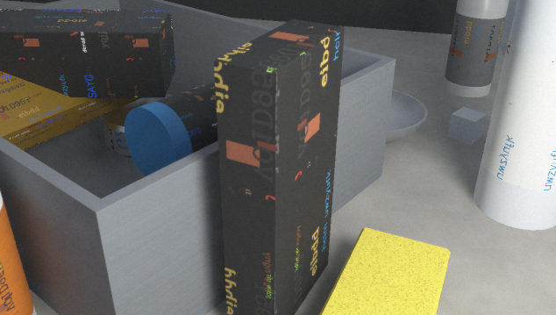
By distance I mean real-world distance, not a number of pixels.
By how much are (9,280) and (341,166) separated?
0.258 metres

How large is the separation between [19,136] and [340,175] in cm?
28.4

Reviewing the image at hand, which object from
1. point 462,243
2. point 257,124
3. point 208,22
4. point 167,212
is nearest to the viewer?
point 257,124

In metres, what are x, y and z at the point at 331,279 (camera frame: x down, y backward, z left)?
(0.090, -0.394, -0.040)

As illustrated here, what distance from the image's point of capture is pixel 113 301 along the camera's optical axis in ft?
0.955

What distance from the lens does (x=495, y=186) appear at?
0.449 metres

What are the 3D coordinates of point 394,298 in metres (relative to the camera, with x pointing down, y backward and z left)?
(0.089, -0.333, -0.073)

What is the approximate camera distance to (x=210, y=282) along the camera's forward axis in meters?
0.355

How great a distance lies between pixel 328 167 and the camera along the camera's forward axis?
0.352m

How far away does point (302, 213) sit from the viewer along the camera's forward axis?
1.075ft

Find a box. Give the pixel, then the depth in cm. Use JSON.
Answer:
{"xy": [277, 169], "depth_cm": 27.8}

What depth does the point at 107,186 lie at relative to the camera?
0.496 m

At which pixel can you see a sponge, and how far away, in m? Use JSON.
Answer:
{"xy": [383, 301], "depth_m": 0.331}

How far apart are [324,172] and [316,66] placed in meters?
0.083

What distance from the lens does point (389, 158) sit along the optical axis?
552 millimetres

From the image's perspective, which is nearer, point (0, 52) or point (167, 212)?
point (167, 212)

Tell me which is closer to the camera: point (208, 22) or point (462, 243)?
point (462, 243)

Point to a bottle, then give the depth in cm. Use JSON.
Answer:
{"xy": [477, 30], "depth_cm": 65.0}

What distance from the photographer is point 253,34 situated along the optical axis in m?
0.551

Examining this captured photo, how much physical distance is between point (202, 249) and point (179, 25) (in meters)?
0.361
